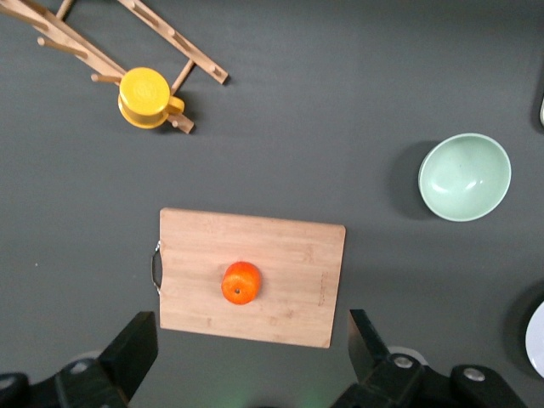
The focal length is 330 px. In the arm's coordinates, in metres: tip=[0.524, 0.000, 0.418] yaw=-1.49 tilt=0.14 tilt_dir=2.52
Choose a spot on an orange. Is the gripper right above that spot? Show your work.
Orange: pixel (240, 285)
Spot straight below the gripper: (289, 197)
Offset right in the image ≈ -0.078 m
Offset up in the image ≈ -0.136 m
Image right, in the arm's axes = (cos(yaw), sin(yaw)) = (cos(-1.49), sin(-1.49)) = (0.081, -0.997)
Image up, in the arm's axes = (-sin(yaw), cos(yaw)) = (0.997, 0.081)
Move = offset right × image right + offset up × image up = -0.078 × (0.081, -0.997) + (-0.136) × (0.997, 0.081) = (-0.142, 0.067) m
Target = tip + move = (0.524, 0.000) + (-0.142, 0.067) = (0.382, 0.067) m
Distance to move = √((-0.142)² + 0.067²) = 0.157 m
Lined up (within 0.02 m)? 0.157 ≥ 0.02, so no
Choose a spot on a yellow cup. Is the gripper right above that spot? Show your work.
Yellow cup: pixel (146, 101)
Spot straight below the gripper: (289, 197)
Offset right in the image ≈ -0.193 m
Offset up in the image ≈ 0.154 m
Image right, in the arm's axes = (cos(yaw), sin(yaw)) = (cos(-1.49), sin(-1.49)) = (0.081, -0.997)
Image up, in the arm's axes = (-sin(yaw), cos(yaw)) = (0.997, 0.081)
Move = offset right × image right + offset up × image up = -0.193 × (0.081, -0.997) + 0.154 × (0.997, 0.081) = (0.138, 0.205) m
Target = tip + move = (0.524, 0.000) + (0.138, 0.205) = (0.662, 0.205) m
Distance to move = √(0.138² + 0.205²) = 0.247 m
Lined up (within 0.02 m)? 0.247 ≥ 0.02, so no
